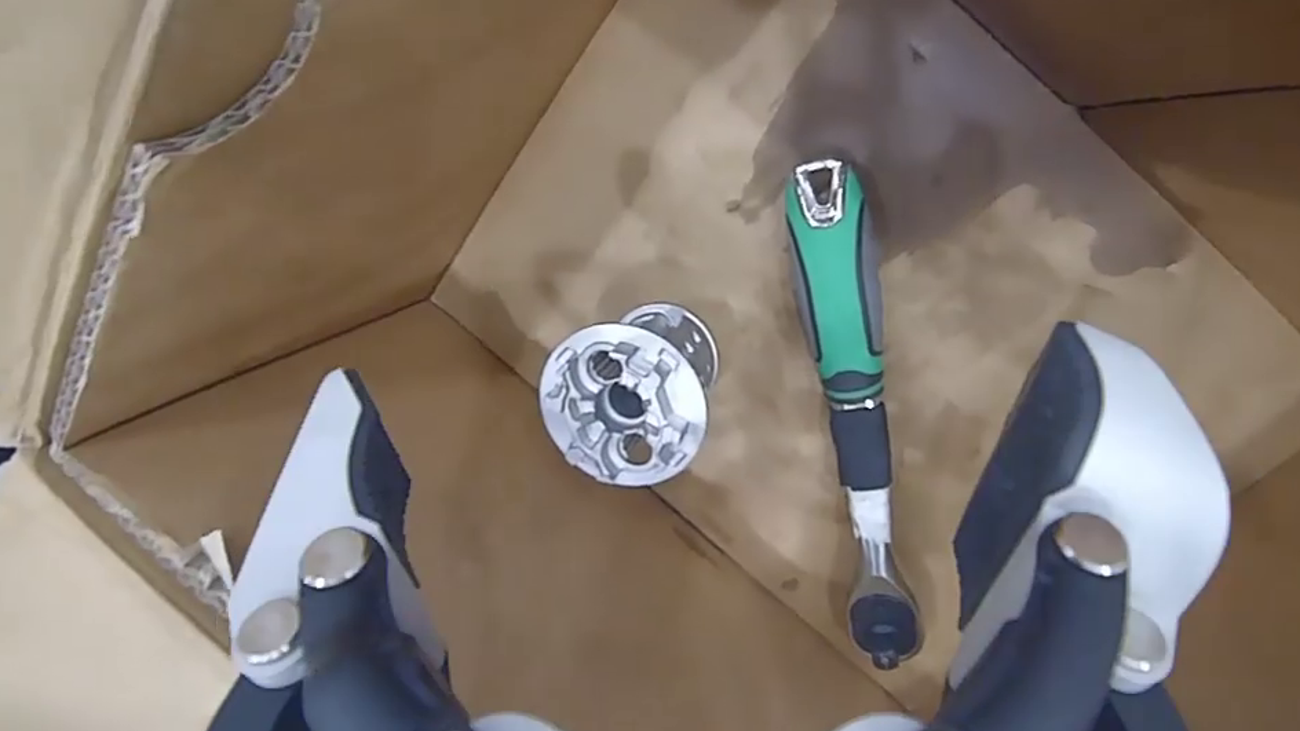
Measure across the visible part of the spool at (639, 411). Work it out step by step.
True span ~ 5.7 cm
Edges: (608, 324), (664, 482)
Apparent span = sqrt((664 - 608)**2 + (482 - 324)**2) = 168 px
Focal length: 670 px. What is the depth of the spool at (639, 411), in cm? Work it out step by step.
Depth = focal length * true span / apparent span = 670 * 5.7 / 168 = 22.7 cm
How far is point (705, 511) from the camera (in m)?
0.28
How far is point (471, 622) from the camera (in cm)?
19.4
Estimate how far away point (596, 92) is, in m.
0.25
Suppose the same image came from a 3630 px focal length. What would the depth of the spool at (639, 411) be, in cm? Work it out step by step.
Depth = focal length * true span / apparent span = 3630 * 5.7 / 168 = 123.2 cm
